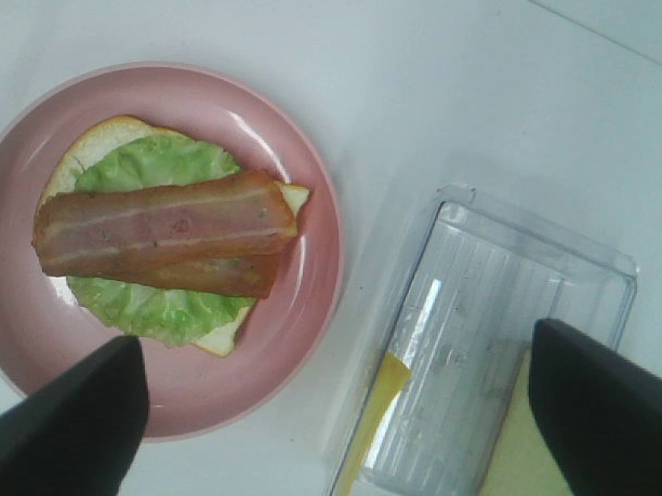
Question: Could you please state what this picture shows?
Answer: The picture shows an open-faced arrangement of food on a plate next to a transparent container, viewed from above between two dark gripper fingers.

Question: Please report the distance between the lens and the sandwich at column 162, row 232. Use a full sentence.
Answer: The depth of the sandwich at column 162, row 232 is 12 in.

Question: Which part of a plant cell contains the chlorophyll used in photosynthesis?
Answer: The chloroplast

Question: What's the z-distance of the plate at column 318, row 266 from the camera? Use a full sentence.
Answer: The range from the camera to the plate at column 318, row 266 is 13 in.

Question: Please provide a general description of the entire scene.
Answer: A pink plate holding bread, lettuce and strips of bacon rests on a white surface. Beside it is a clear plastic container with pale yellow items in and around it. Two dark, blurred gripper fingers are visible near the lower edges of the view.

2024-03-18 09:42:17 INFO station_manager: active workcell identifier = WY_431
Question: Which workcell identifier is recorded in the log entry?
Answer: WY_431

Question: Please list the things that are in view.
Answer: Plate, bread, lettuce, bacon, clear container, gripper fingers

Question: how far away is the surface at column 81, row 162 from the camera in this shot
Use a full sentence.
Answer: The camera depth at the surface at column 81, row 162 is 12 in.

